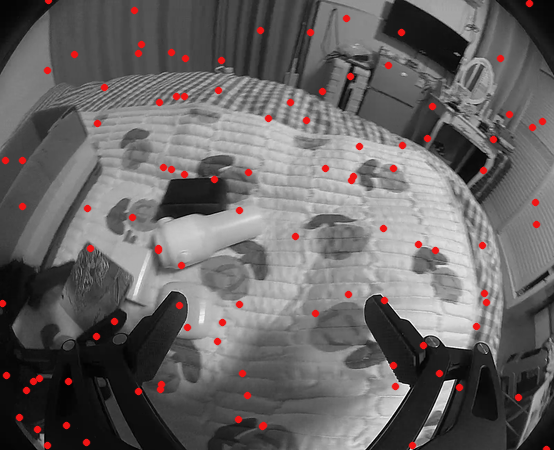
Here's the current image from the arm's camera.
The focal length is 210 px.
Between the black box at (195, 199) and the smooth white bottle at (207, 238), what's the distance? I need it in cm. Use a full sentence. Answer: The distance from the black box at (195, 199) to the smooth white bottle at (207, 238) is 4.7 centimetres.
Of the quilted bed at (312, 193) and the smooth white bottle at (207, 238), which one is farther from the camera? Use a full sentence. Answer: Comparing the quilted bed at (312, 193) and the smooth white bottle at (207, 238), the more distant object is the quilted bed.
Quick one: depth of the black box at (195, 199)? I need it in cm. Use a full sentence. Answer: The z-distance from the camera to the black box at (195, 199) is 19.2 centimetres.
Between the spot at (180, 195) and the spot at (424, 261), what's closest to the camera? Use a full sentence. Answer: Out of the spot at (180, 195) and the spot at (424, 261), closest to the camera is the spot at (424, 261).
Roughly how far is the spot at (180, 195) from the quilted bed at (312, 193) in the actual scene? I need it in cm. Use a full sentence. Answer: Measured point to point, the spot at (180, 195) and the quilted bed at (312, 193) are 14.1 centimetres apart.
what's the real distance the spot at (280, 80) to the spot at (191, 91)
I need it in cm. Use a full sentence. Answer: A straight line from the spot at (280, 80) to the spot at (191, 91) would be 187.3 centimetres long.
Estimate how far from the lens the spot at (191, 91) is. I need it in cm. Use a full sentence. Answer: As far as I can tell, the spot at (191, 91) is 28.1 centimetres from the camera.
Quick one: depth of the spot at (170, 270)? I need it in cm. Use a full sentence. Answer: The camera's distance to the spot at (170, 270) comes out to 17.9 centimetres.
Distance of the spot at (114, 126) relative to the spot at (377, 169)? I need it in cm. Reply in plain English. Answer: Straight-line distance, the spot at (377, 169) to the spot at (114, 126): 38.9 centimetres.
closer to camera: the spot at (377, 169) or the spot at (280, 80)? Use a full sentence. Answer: Checking the spot at (377, 169) against the spot at (280, 80), the one with less depth is the spot at (377, 169).
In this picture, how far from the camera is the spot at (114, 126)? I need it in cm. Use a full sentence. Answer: The camera is separated from the spot at (114, 126) by 23.1 centimetres.
